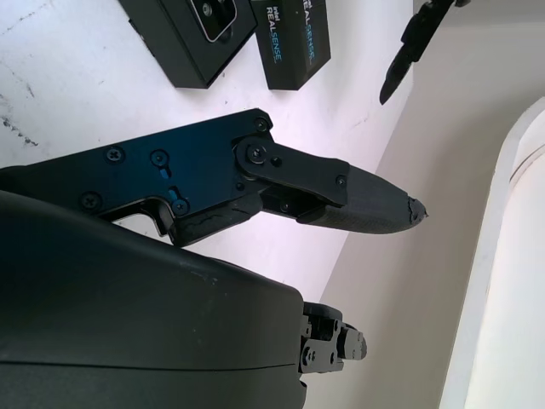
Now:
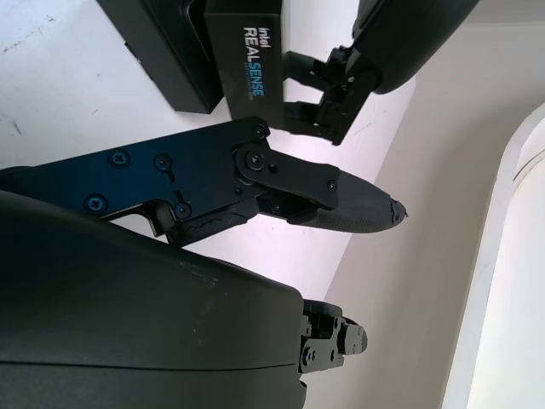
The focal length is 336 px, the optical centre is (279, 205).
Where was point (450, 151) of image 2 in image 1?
[449, 147]
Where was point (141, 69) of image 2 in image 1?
[144, 45]
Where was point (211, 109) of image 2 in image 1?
[209, 83]
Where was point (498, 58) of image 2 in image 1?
[495, 56]
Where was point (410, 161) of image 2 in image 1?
[409, 157]
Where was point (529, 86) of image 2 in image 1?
[526, 83]
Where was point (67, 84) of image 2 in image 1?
[76, 55]
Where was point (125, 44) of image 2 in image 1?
[129, 21]
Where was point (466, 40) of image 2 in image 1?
[463, 39]
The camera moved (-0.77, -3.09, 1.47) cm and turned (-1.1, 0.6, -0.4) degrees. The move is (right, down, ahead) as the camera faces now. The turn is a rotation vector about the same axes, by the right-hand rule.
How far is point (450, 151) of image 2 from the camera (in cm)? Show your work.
In image 1: (449, 147)
Lens distortion: small
Without the rotation = (449, 147) rotated by (1.1, -0.6, 0.4) degrees = (446, 142)
Disparity in y = 142 - 151 = -9 px, too small to triangulate
Estimated depth: about 100.7 cm
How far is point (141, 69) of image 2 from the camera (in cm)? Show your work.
In image 1: (144, 45)
Lens distortion: small
Without the rotation = (144, 45) rotated by (1.1, -0.6, 0.4) degrees = (140, 35)
Disparity in y = 35 - 69 = -34 px
Pixels from centre = 35 - 205 = -170 px
Depth = (focal length * move down - pixels from centre * move ahead) / disparity = (336 * (-3.09) - (-170) * 1.47) / (-34) = (-1038.24 - (-249.9)) / (-34) = -788.34 / (-34) = 23.2 cm
